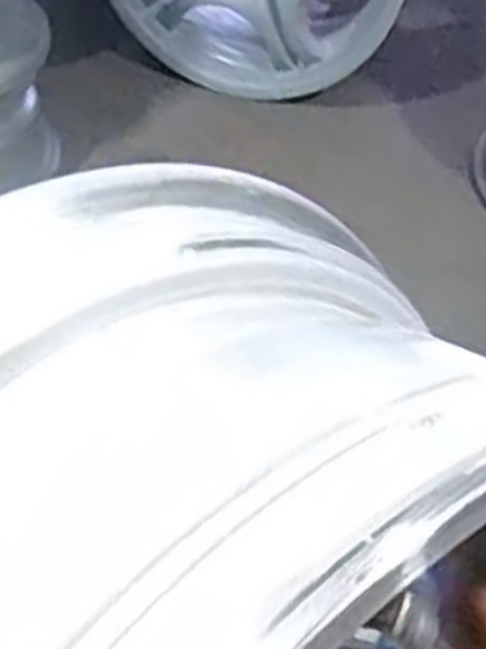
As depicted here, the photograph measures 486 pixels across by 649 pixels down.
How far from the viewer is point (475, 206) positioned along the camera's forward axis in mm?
1316

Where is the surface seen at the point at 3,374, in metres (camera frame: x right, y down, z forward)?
(-0.084, 0.017, 0.355)

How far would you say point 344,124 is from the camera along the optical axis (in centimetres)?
138.4

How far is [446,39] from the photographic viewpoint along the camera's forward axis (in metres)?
1.56

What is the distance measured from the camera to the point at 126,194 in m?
0.41

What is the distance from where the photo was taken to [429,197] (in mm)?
1309

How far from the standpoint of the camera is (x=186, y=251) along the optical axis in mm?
402

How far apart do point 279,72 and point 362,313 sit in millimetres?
1120

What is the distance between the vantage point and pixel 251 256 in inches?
16.10

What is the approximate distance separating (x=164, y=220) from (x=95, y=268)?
0.127ft

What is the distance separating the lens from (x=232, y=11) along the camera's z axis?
1462 mm

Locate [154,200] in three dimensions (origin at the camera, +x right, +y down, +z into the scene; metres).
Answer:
(-0.037, -0.051, 0.421)

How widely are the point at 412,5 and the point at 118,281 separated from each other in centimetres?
152.1

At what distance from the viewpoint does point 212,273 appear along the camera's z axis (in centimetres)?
39.8

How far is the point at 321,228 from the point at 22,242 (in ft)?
0.50

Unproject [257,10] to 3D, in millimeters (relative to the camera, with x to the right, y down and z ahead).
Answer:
(20, -444, 1444)
